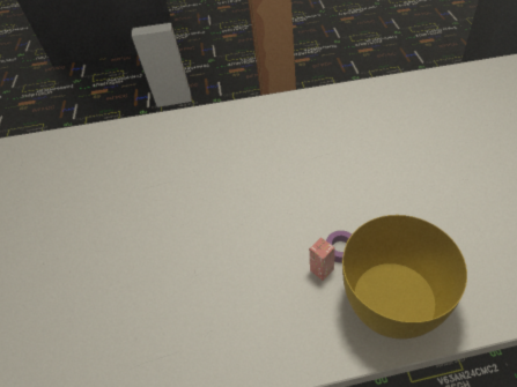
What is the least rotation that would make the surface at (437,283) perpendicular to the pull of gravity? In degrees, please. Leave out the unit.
69

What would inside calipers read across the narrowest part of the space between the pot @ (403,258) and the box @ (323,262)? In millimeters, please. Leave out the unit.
23

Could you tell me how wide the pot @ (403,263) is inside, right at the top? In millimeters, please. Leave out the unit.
163

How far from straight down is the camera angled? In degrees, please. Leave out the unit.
40

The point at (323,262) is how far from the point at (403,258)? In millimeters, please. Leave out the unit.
139

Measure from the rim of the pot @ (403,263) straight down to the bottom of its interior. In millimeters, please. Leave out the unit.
105

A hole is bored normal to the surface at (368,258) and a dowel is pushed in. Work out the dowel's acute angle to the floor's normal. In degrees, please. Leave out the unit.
71

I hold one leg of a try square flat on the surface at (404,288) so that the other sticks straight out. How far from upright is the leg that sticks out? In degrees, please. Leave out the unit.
0

